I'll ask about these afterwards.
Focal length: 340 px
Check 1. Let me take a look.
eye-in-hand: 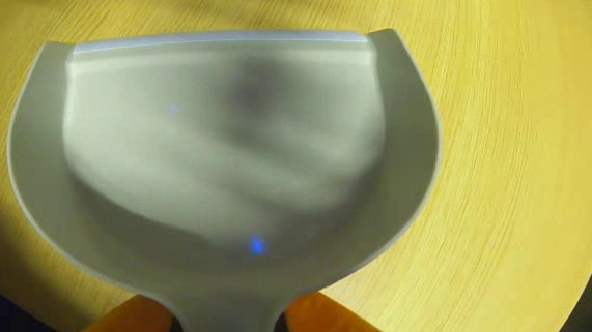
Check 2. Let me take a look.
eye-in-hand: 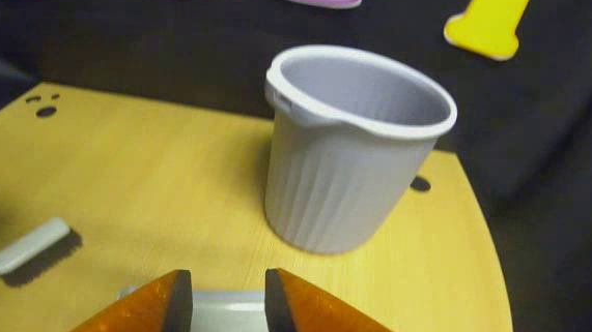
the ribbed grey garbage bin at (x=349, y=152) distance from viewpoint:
318 mm
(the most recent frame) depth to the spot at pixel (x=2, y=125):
545 mm
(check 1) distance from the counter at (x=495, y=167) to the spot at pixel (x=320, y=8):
180 mm
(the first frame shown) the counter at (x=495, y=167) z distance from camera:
214 mm
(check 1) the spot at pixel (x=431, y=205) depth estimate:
203 mm
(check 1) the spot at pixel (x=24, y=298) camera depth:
150 mm
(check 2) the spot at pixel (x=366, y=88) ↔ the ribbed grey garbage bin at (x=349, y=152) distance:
229 mm
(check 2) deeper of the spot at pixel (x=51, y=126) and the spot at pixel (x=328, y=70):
the spot at pixel (x=51, y=126)
